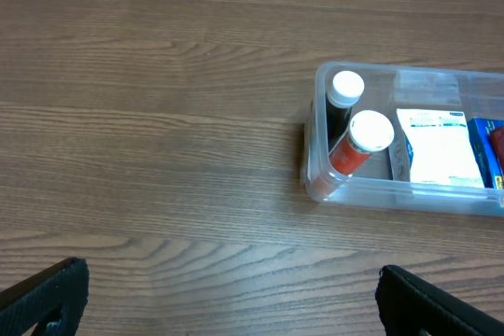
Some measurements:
Is the blue box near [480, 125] at a distance of less than 9 inches from the tips of the gripper fingers?
No

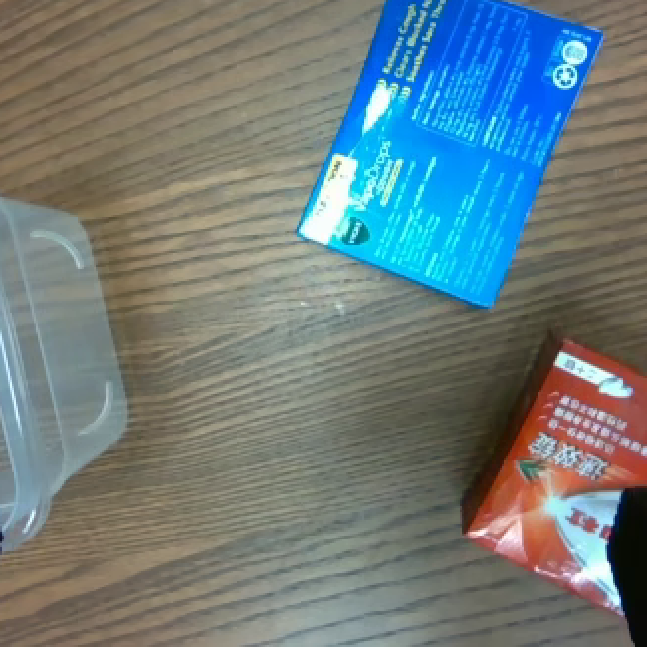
Is the blue box near [474, 70] at a distance of less than 5 inches from the tips of the gripper fingers?
No

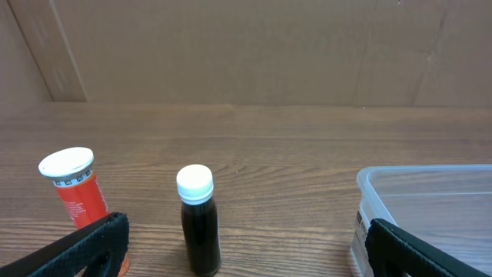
Is the dark bottle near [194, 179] at a distance of less than 2 inches from the tips of the gripper fingers?
No

